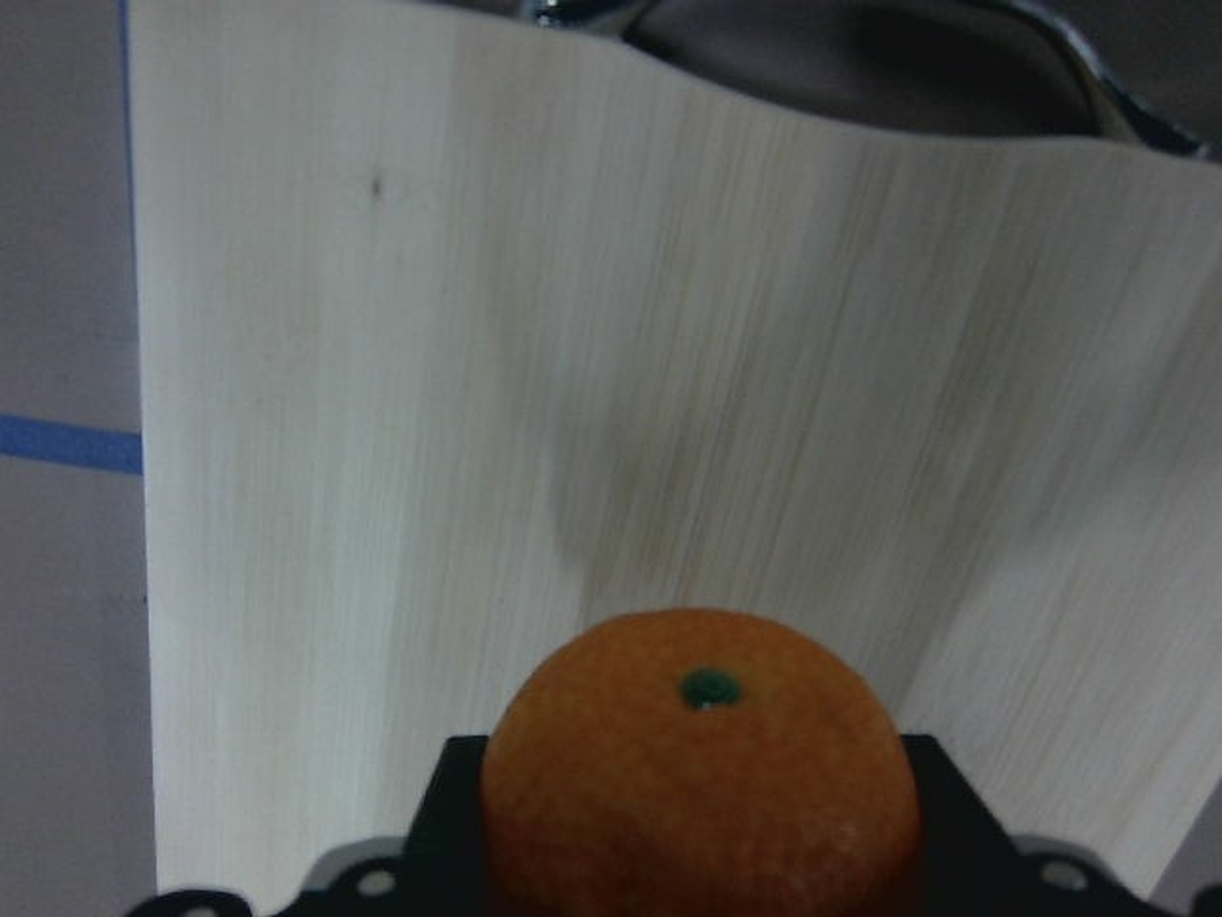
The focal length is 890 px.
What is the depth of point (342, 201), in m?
0.16
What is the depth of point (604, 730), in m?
0.12
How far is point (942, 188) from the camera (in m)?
0.16
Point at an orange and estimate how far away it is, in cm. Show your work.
Pixel: (690, 763)
Edge pixels: (484, 763), (907, 763)
Size in pixels = 907 - 484 = 423 px
True size ≈ 5.8 cm
Distance from the camera = focal length * true size / size in pixels = 890 * 5.8 / 423 = 12.2 cm
